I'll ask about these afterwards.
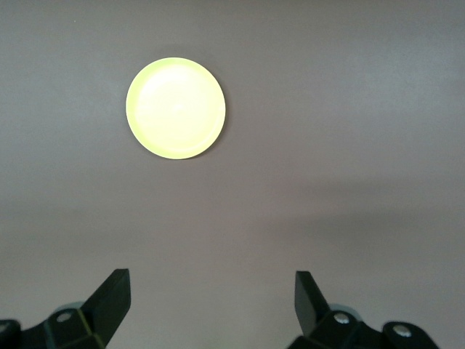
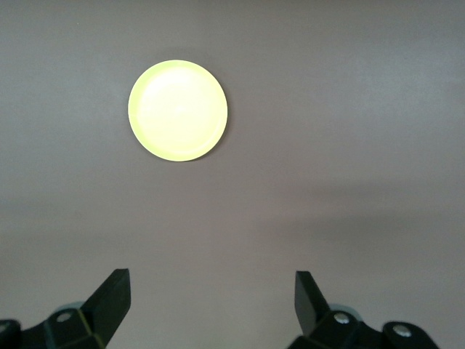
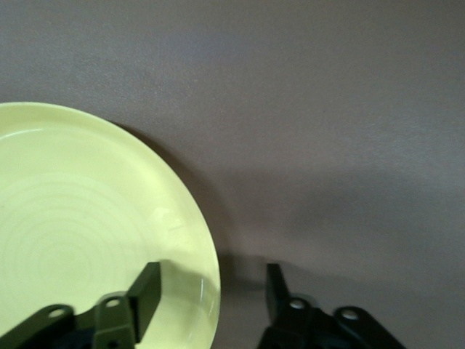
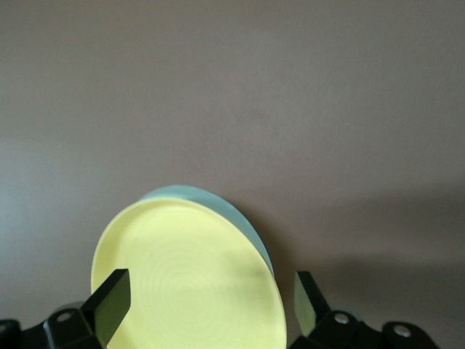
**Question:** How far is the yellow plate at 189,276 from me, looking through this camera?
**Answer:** Its depth is about 9.8 inches.

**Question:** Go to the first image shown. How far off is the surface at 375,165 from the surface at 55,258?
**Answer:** Straight line: 27.0 inches.

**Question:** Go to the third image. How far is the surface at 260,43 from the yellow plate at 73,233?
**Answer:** Somewhere around 5.4 inches.

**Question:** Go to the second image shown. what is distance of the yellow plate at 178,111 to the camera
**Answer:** About 20.9 inches.

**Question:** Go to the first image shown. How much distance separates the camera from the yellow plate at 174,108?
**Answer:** 20.8 inches.

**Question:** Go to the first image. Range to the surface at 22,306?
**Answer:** Its depth is about 23.8 inches.

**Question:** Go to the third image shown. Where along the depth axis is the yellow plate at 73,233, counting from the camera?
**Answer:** Looks like 5.8 inches.

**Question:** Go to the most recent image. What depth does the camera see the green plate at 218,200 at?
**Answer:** 9.5 inches.

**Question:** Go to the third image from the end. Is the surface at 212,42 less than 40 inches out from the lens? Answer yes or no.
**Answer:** yes

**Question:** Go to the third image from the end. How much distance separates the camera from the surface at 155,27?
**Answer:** It's about 20.2 inches away.

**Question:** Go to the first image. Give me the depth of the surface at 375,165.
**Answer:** About 21.9 inches from the camera.

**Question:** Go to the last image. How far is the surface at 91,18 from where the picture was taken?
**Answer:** Somewhere near 11.7 inches.

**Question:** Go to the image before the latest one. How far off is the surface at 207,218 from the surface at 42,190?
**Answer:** Best guess: 3.4 inches.

